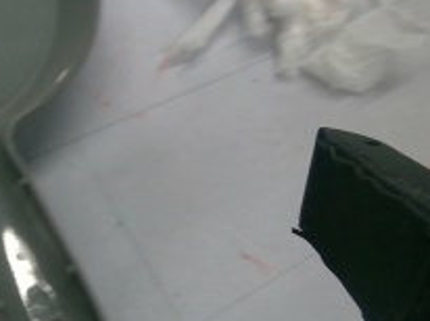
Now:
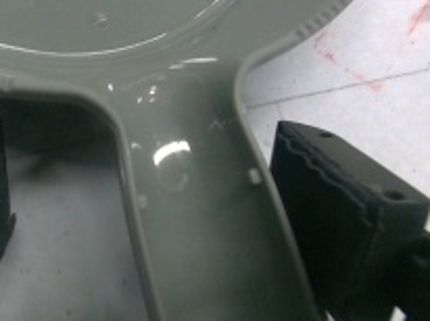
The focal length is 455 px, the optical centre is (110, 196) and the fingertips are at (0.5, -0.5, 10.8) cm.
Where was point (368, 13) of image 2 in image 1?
[128, 73]
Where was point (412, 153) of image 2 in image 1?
[170, 151]
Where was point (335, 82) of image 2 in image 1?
[112, 119]
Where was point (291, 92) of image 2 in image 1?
[82, 132]
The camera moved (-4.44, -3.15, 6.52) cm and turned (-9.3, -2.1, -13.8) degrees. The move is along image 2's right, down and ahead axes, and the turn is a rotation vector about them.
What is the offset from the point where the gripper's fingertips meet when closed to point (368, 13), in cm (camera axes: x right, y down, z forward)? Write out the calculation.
Same point in image 1: (128, 73)
Lens distortion: small
With the camera's turn undone = (128, 73) rotated by (9.3, 2.1, 13.8) degrees = (186, 0)
Shift in x = 186 - 368 = -182 px
Pixels from centre = 186 - 110 = 76 px
Depth = (focal length × move right - pixels from centre × move ahead) / shift = (455 × (-4.44) - 76 × 6.52) / (-182) = (-2020.2 - 495.52) / (-182) = -2515.72 / (-182) = 13.8 cm
Right of the camera = (x - centre x) × depth / focal length = (368 - 110) × 13.8 / 455 = 7.8 cm
Down from the camera = (y - centre y) × depth / focal length = (13 - 196) × 13.8 / 455 = -5.6 cm
Offset = (right, down, depth) - fingertips = (7.8, -5.6, 13.8) - (0.5, -0.5, 10.8) = (7.3, -5.1, 3.0) cm
Between the fingers? no
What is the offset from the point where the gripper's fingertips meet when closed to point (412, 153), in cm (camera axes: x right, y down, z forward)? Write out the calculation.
Same point in image 1: (170, 151)
Lens distortion: small
With the camera's turn undone = (170, 151) rotated by (9.3, 2.1, 13.8) degrees = (207, 93)
Shift in x = 207 - 412 = -205 px
Pixels from centre = 207 - 110 = 97 px
Depth = (focal length × move right - pixels from centre × move ahead) / shift = (455 × (-4.44) - 97 × 6.52) / (-205) = (-2020.2 - 632.44) / (-205) = -2652.64 / (-205) = 12.9 cm
Right of the camera = (x - centre x) × depth / focal length = (412 - 110) × 12.9 / 455 = 8.6 cm
Down from the camera = (y - centre y) × depth / focal length = (153 - 196) × 12.9 / 455 = -1.2 cm
Offset = (right, down, depth) - fingertips = (8.6, -1.2, 12.9) - (0.5, -0.5, 10.8) = (8.1, -0.7, 2.1) cm
Between the fingers? no
